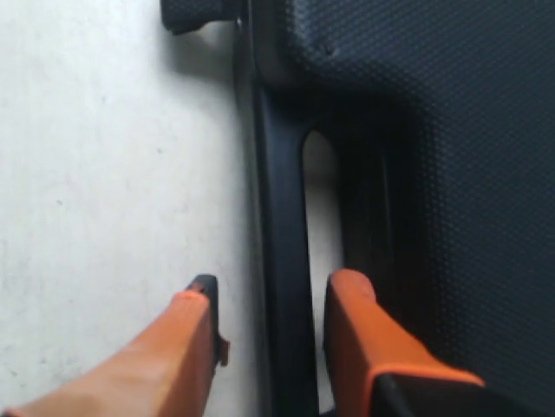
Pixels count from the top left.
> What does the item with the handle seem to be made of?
Hard plastic
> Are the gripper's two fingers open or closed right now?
Open
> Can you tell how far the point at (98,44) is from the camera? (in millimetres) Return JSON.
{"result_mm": 137}
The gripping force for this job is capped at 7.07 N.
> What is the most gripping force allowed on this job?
The gripping force is capped at 7.07 N.
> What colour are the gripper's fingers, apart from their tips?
Orange
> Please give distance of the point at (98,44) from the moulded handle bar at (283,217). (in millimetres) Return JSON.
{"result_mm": 82}
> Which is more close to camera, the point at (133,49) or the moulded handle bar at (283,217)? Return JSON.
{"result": "moulded handle bar at (283,217)"}
